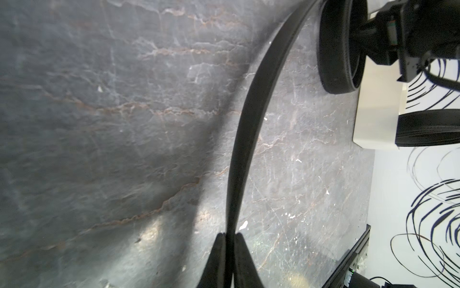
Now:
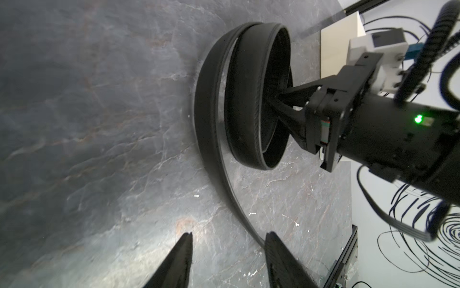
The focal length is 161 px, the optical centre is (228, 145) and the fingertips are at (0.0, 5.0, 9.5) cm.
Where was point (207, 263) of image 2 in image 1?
[263, 185]
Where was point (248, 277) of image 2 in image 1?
[288, 218]
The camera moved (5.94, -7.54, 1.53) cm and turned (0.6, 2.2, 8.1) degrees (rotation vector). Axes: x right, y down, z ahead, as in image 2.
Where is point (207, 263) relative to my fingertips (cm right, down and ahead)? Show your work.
Same point in image 1: (263, 185)
Lens distortion: small
Corrected for the turn = (263, 185) rotated by (-0.6, -2.2, -8.1) degrees = (262, 182)
Parallax in y = 182 − 263 = -81 px
Pixels from centre = 182 − 145 = 37 px
Depth = (focal length × move down − pixels from centre × move ahead) / parallax = (161 × (-7.54) − 37 × 1.53) / (-81) = (-1213.94 − 56.61) / (-81) = -1270.55 / (-81) = 15.7 cm
Right of the camera ≈ -2.1 cm
Down from the camera ≈ 10.8 cm
From the fingertips = (right, down, depth) − fingertips = (-2.1, 10.8, 15.7) − (0.0, 5.0, 9.5) = (-2.1, 5.8, 6.2) cm
Between the fingers? no
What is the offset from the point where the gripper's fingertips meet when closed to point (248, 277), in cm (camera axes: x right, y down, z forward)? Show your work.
Same point in image 1: (288, 218)
Lens distortion: small
Corrected for the turn = (288, 218) rotated by (-0.6, -2.2, -8.1) degrees = (291, 210)
Parallax in y = 210 − 277 = -67 px
Pixels from centre = 210 − 145 = 65 px
Depth = (focal length × move down − pixels from centre × move ahead) / parallax = (161 × (-7.54) − 65 × 1.53) / (-67) = (-1213.94 − 99.45) / (-67) = -1313.39 / (-67) = 19.6 cm
Right of the camera ≈ 2.4 cm
Down from the camera ≈ 15.1 cm
From the fingertips = (right, down, depth) − fingertips = (2.4, 15.1, 19.6) − (0.0, 5.0, 9.5) = (2.4, 10.1, 10.1) cm
Between the fingers? no
